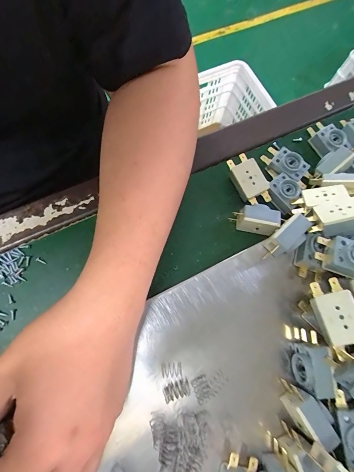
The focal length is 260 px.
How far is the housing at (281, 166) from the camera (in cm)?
28.7
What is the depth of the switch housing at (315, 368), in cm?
21.5
